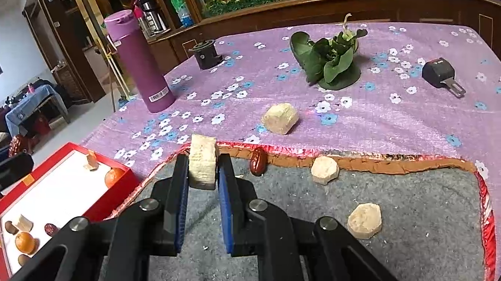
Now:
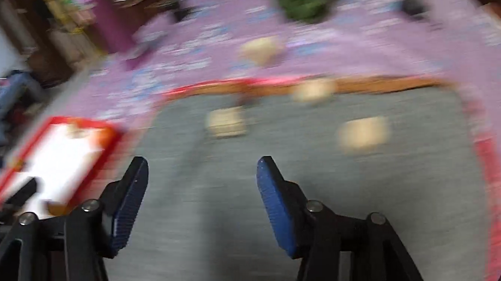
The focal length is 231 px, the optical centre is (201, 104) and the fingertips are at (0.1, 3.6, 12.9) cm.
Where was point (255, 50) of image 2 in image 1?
[274, 114]
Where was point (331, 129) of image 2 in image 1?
[338, 208]
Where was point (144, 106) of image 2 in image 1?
[158, 153]
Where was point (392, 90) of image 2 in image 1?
[406, 171]
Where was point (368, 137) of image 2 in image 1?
[372, 222]
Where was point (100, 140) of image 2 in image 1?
[111, 180]
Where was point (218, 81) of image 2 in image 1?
[232, 143]
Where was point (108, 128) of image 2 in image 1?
[120, 168]
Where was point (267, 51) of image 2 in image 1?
[286, 117]
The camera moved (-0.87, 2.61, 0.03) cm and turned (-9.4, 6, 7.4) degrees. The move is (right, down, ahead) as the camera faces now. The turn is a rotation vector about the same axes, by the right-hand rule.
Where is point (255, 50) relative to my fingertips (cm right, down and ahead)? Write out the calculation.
In image 1: (274, 114)
Lens distortion: too large to triangulate
Depth ~ 27.6 cm
Right of the camera ~ 6.7 cm
Down from the camera ~ -6.7 cm
Offset = (right, down, depth) - fingertips = (6.7, -6.7, 27.6) - (0.1, 3.6, 12.9) = (6.6, -10.3, 14.7) cm
Would closing now pinch that exact spot? no
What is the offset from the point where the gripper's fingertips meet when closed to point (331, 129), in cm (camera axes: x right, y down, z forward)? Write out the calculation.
In image 1: (338, 208)
Lens distortion: too large to triangulate
Depth ~ 17.9 cm
Right of the camera ~ 11.4 cm
Down from the camera ~ 2.2 cm
Offset = (right, down, depth) - fingertips = (11.4, 2.2, 17.9) - (0.1, 3.6, 12.9) = (11.3, -1.4, 5.0) cm
Would closing now pinch that exact spot? no
